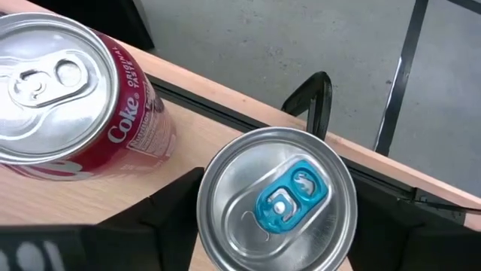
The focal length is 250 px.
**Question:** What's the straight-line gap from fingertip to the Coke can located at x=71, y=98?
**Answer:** 3.2 inches

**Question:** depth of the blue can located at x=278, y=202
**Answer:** 3.0 inches

